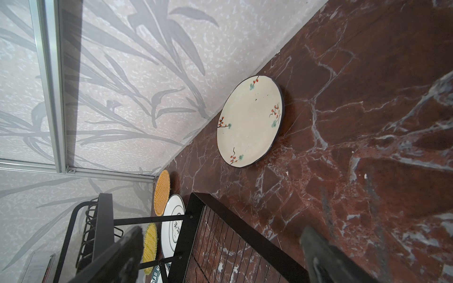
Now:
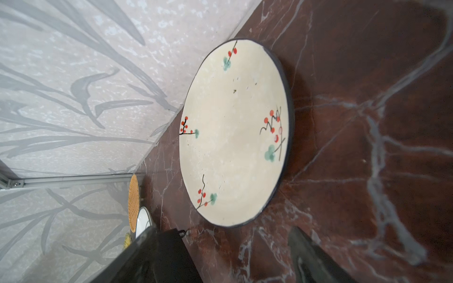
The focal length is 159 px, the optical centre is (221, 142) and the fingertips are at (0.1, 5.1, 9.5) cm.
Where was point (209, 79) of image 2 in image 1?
[240, 94]
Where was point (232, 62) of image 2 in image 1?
[254, 86]
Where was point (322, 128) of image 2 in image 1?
[296, 111]
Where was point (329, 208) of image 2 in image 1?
[299, 142]
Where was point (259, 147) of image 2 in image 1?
[269, 123]
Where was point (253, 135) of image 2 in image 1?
[266, 118]
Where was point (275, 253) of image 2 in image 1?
[276, 172]
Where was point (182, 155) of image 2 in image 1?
[219, 140]
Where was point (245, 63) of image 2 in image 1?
[262, 86]
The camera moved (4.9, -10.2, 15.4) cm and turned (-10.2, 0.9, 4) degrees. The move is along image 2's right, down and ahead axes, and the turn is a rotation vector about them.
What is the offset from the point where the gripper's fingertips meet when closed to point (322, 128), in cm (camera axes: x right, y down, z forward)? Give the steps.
In image 1: (296, 111)
Lens distortion: small
Corrected for the turn = (296, 111) rotated by (10.2, -0.9, -4) degrees = (294, 75)
Shift in y = 75 - 128 = -53 px
Pixels from centre = 75 - 142 = -67 px
Depth = (focal length * move down - pixels from centre * move ahead) / shift = (159 * (-10.2) - (-67) * 15.4) / (-53) = (-1621.8 - (-1031.8)) / (-53) = -590 / (-53) = 11.1 cm
Right of the camera = (x - centre x) * depth / focal length = (322 - 221) * 11.1 / 159 = 7.1 cm
Down from the camera = (y - centre y) * depth / focal length = (128 - 142) * 11.1 / 159 = -1.0 cm
Offset = (right, down, depth) - fingertips = (7.1, -1.0, 11.1) - (0.1, 5.1, 9.5) = (7.0, -6.1, 1.6) cm
Between the fingers? no
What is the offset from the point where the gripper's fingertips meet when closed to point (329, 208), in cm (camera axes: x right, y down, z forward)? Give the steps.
In image 1: (299, 142)
Lens distortion: small
Corrected for the turn = (299, 142) rotated by (10.2, -0.9, -4) degrees = (296, 108)
Shift in y = 108 - 208 = -100 px
Pixels from centre = 108 - 142 = -34 px
Depth = (focal length * move down - pixels from centre * move ahead) / shift = (159 * (-10.2) - (-34) * 15.4) / (-100) = (-1621.8 - (-523.6)) / (-100) = -1098.2 / (-100) = 11.0 cm
Right of the camera: about 7.5 cm
Down from the camera: about 4.3 cm
Offset = (right, down, depth) - fingertips = (7.5, 4.3, 11.0) - (0.1, 5.1, 9.5) = (7.4, -0.8, 1.5) cm
Between the fingers? no
